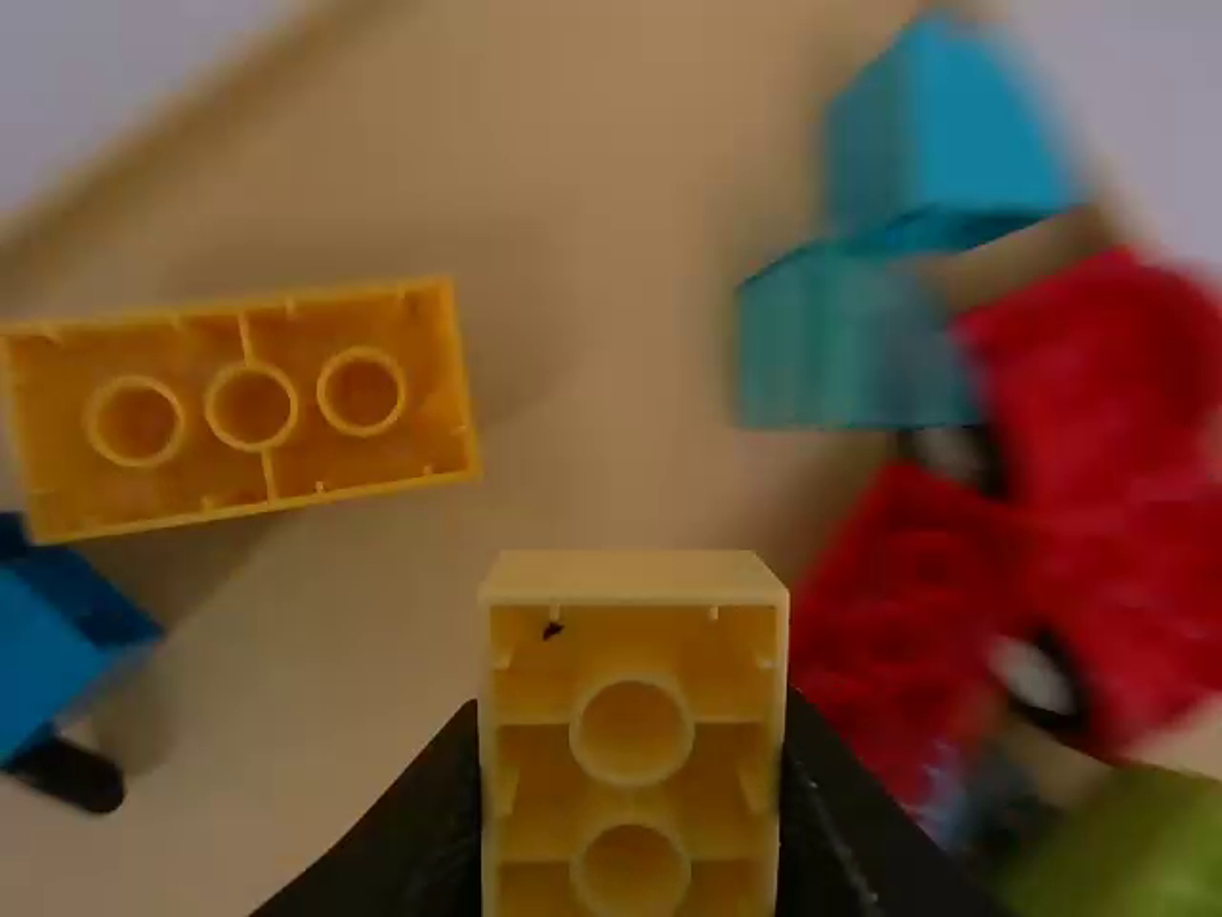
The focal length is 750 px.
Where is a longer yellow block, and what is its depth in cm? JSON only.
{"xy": [308, 449], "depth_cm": 12.3}
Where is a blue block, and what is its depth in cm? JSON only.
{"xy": [41, 650], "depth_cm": 10.6}
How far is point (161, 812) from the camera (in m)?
0.138
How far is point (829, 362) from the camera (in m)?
0.131
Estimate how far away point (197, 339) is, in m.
0.119
